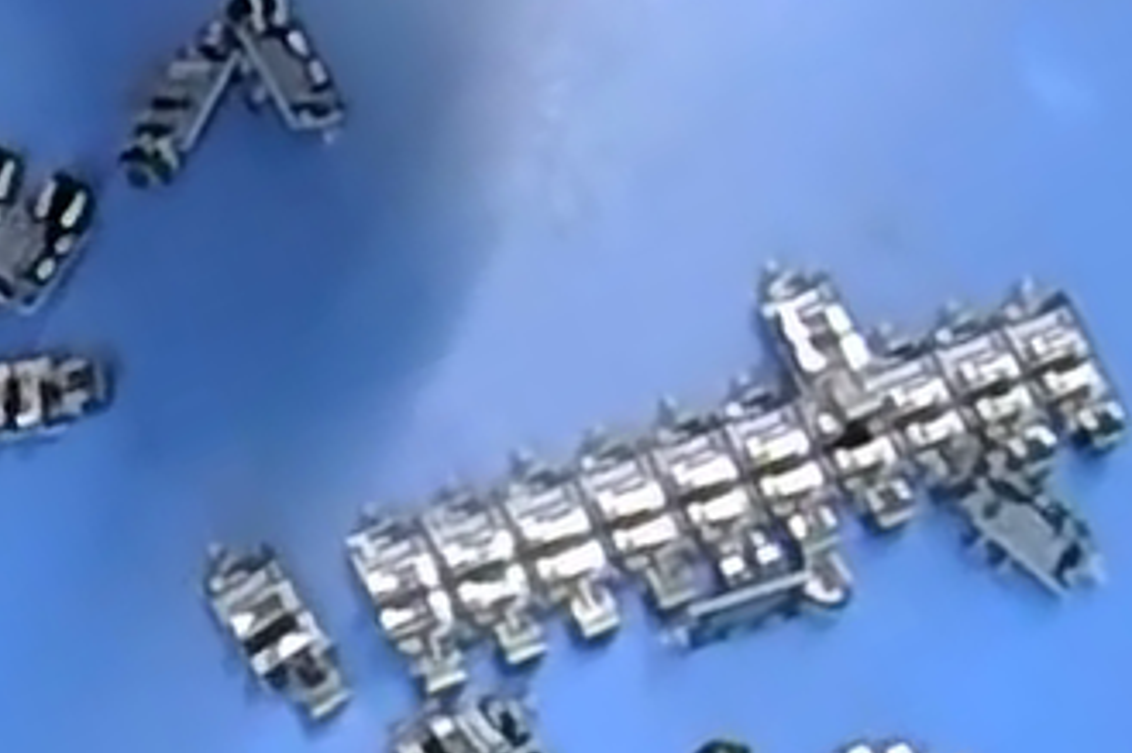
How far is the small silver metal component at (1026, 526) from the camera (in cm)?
30.8
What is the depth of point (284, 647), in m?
0.29
